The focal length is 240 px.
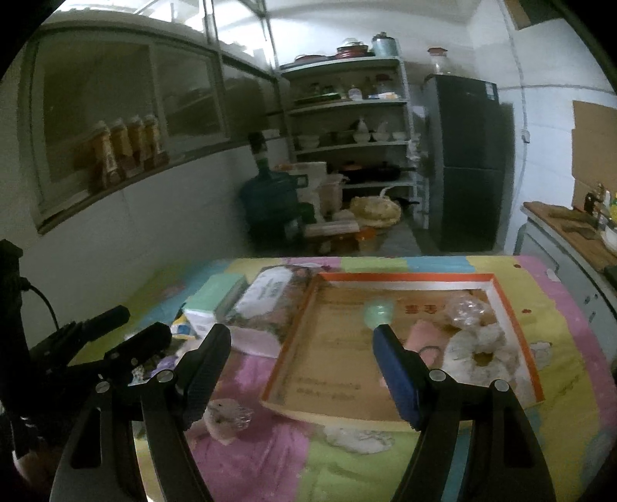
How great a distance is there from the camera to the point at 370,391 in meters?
0.221

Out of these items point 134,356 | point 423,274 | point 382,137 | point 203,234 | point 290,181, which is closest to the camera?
point 134,356

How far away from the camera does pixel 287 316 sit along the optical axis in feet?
0.935

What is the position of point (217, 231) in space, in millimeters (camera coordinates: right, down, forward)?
(-341, -127, 888)

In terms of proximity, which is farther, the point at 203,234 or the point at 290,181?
the point at 290,181

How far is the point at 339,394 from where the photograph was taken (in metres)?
0.227

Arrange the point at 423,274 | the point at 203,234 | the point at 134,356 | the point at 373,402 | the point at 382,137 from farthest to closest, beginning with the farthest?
1. the point at 382,137
2. the point at 203,234
3. the point at 423,274
4. the point at 373,402
5. the point at 134,356

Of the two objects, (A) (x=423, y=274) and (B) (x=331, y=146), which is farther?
(B) (x=331, y=146)

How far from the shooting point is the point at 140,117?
18.47 inches

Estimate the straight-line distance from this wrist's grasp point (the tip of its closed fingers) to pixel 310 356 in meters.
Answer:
0.169

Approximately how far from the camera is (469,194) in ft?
4.902

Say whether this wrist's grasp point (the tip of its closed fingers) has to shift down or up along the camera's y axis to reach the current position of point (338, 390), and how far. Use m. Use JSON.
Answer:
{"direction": "down", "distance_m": 0.100}

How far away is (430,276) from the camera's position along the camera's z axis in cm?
32.5

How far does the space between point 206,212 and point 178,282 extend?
396 millimetres

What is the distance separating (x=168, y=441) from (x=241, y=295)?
287 mm

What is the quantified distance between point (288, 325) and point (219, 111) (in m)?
1.221

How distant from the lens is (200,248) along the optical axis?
788 mm

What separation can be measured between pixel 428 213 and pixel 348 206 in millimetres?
927

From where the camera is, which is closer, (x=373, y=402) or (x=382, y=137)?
(x=373, y=402)

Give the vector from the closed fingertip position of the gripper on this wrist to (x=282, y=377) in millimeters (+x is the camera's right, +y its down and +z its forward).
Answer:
(-25, 92, 119)

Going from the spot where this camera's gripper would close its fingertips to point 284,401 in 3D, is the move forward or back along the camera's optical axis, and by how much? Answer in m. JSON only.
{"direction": "forward", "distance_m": 0.100}

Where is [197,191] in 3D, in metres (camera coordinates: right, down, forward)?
(-0.382, -0.258, 0.765)

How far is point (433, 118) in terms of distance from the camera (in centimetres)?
139.9

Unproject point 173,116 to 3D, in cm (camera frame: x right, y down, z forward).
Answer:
(-51.5, -58.4, 70.2)

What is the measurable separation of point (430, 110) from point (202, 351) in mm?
2123

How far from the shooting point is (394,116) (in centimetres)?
167.0

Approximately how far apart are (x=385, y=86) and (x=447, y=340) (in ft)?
6.994
